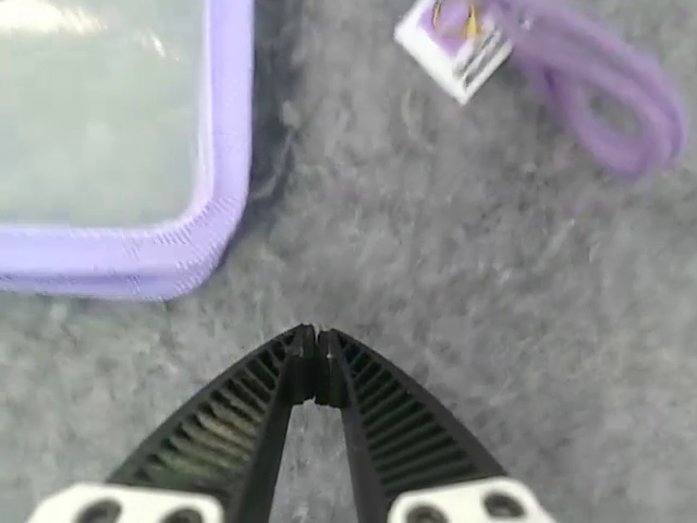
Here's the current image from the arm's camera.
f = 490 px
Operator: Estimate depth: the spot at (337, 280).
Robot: ~0.133 metres.
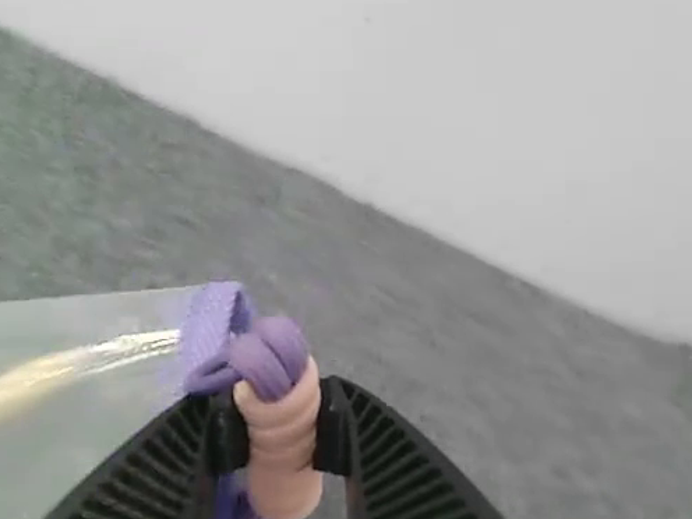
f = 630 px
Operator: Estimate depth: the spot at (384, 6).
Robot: ~0.379 metres.
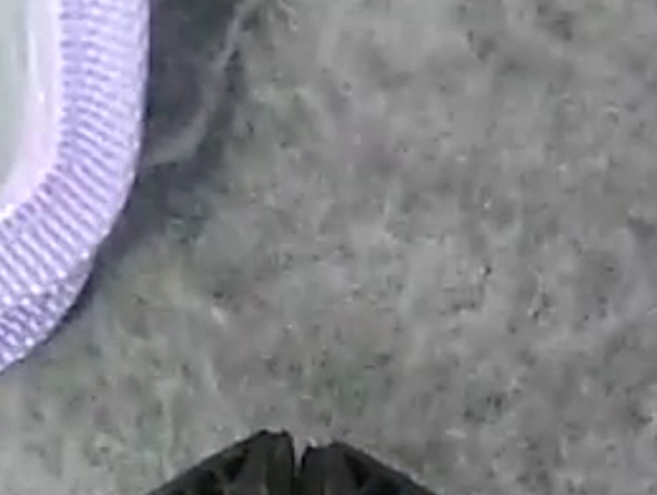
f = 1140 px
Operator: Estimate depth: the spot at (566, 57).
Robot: ~0.140 metres.
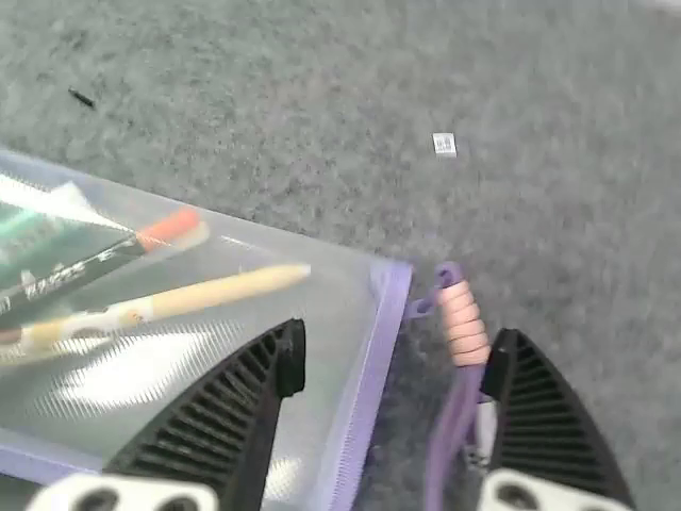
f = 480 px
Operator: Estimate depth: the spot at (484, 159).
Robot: ~0.277 metres.
